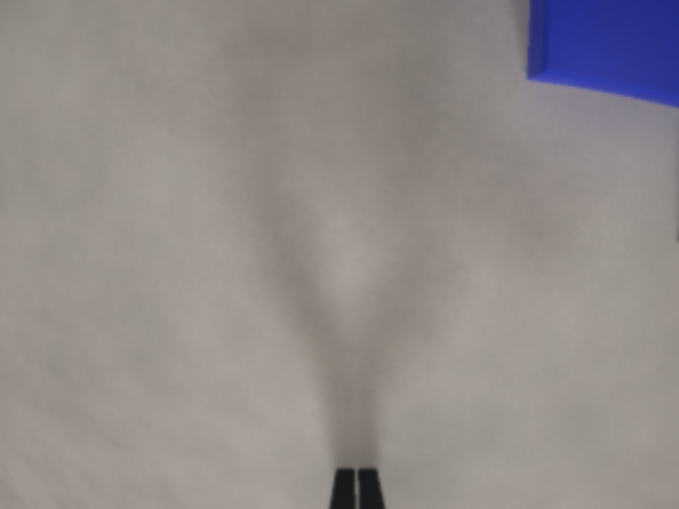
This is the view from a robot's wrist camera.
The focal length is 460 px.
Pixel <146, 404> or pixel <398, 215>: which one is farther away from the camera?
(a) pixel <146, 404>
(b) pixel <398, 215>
(a)
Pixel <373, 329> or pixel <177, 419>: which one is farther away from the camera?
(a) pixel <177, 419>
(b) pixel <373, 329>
(a)
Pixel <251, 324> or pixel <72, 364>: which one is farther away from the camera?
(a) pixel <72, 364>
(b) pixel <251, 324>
(a)
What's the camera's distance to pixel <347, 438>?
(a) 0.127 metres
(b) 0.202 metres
(a)
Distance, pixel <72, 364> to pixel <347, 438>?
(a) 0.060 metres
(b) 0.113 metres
(b)
